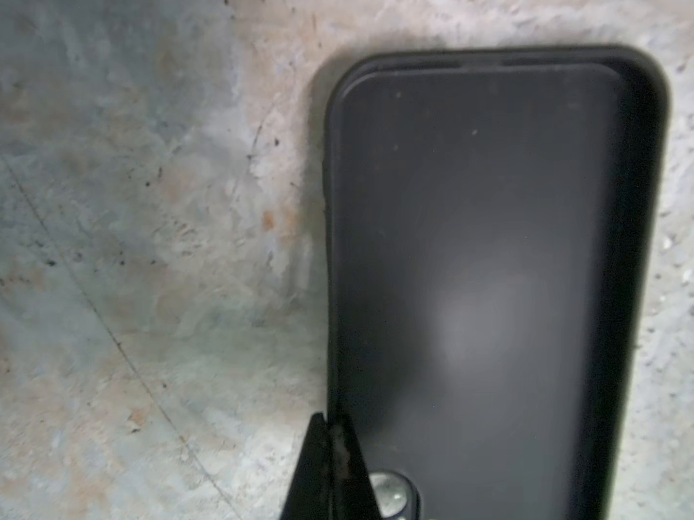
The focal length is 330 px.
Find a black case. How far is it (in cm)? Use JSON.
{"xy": [493, 159], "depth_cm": 8.4}
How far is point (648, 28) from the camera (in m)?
0.073
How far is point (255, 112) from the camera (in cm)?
8.7
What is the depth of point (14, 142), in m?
0.096
